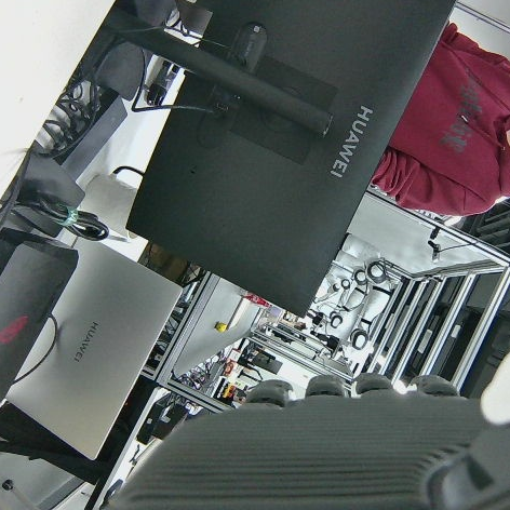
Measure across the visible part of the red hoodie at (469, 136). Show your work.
Real size ~ 48.4 cm
Opposite edges: (433, 211), (507, 60)
Apparent size = sqrt((507 - 433)**2 + (211 - 60)**2) = 168 px
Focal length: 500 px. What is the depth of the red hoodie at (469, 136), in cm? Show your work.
Depth = focal length * real size / apparent size = 500 * 48.4 / 168 = 144.0 cm
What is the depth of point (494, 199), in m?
1.513
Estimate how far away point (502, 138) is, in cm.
148.5
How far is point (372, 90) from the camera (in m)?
0.718
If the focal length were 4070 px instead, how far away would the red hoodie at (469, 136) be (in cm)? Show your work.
Depth = focal length * real size / apparent size = 4070 * 48.4 / 168 = 1172.5 cm
